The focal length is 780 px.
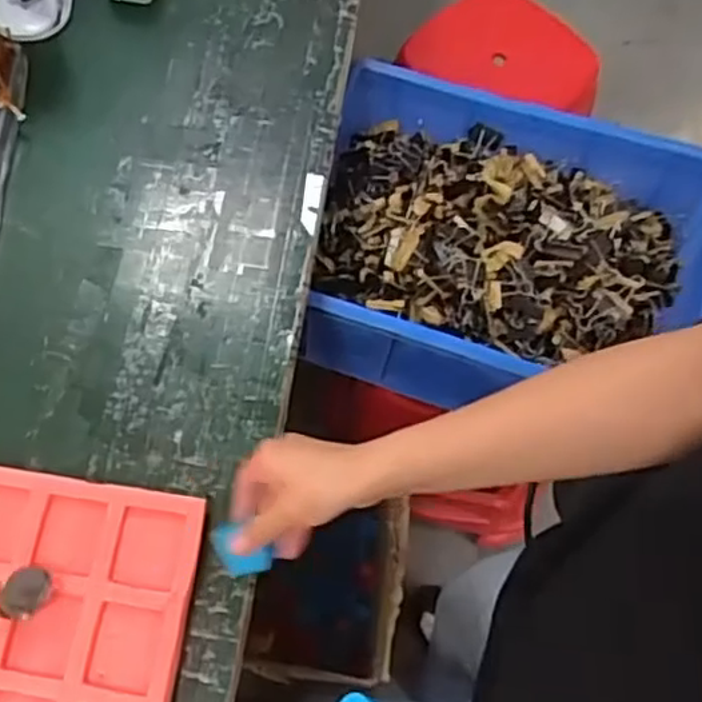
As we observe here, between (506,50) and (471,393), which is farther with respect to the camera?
(506,50)

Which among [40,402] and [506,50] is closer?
[40,402]

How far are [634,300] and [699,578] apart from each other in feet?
1.656

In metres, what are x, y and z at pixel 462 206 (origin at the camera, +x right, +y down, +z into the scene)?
(0.123, -0.168, 0.915)

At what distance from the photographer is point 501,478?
1.666 feet

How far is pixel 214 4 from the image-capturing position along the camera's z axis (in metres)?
0.899

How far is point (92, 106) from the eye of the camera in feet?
2.722

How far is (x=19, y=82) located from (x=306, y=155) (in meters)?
0.327

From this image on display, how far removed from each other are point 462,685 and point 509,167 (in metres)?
0.666

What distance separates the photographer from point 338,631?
1236mm

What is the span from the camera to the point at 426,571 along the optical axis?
1.393m

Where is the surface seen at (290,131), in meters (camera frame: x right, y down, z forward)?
(-0.068, -0.238, 0.833)

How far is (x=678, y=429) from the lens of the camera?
18.12 inches

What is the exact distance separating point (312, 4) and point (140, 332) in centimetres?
46.1

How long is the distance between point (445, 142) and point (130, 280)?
0.476m

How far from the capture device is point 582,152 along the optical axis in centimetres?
97.4

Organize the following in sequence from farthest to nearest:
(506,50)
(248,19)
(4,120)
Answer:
(506,50), (248,19), (4,120)

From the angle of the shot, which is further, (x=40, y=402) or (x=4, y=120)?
(x=4, y=120)

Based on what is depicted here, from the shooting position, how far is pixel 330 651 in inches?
48.40

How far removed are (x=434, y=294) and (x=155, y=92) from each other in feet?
1.259

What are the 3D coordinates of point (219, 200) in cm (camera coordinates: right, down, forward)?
(-13.9, -15.7, 79.3)

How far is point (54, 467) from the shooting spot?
670 mm

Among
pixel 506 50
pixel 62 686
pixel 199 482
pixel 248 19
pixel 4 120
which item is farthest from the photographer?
pixel 506 50
